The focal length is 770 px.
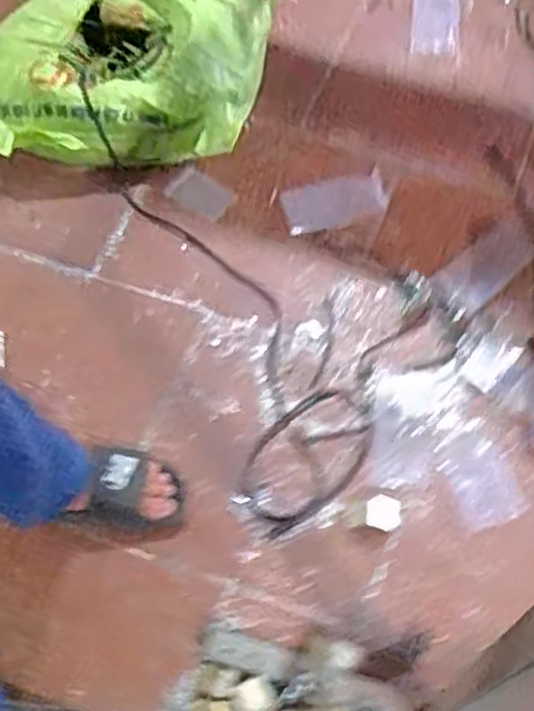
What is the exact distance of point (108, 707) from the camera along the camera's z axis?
1.000 metres

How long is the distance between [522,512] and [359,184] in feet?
2.049

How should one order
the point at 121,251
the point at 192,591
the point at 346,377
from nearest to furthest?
1. the point at 192,591
2. the point at 346,377
3. the point at 121,251

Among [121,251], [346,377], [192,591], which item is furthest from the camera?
[121,251]

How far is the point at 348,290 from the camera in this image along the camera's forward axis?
1.290 metres

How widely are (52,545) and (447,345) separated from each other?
2.163ft

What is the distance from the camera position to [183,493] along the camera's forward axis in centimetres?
113.1

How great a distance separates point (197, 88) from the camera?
139.6 cm

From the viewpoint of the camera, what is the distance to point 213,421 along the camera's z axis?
119.7 cm

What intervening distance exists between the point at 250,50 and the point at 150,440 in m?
0.706

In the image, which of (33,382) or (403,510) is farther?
(33,382)

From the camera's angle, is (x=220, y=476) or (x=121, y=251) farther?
(x=121, y=251)

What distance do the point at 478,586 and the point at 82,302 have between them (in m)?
0.760

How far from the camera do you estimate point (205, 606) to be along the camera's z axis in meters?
1.049

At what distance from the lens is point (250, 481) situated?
1136mm

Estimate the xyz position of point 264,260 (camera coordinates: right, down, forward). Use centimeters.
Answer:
(0.4, -14.7, 132.6)

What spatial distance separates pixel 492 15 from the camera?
1517 millimetres

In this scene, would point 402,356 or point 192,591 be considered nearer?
point 192,591

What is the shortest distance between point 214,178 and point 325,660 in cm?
84.1

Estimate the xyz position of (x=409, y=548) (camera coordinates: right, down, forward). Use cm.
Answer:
(20.1, 27.3, 104.3)

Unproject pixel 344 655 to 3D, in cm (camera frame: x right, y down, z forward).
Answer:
(10.1, 39.7, 96.6)

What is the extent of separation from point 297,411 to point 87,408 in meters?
0.314

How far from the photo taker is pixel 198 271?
1321mm
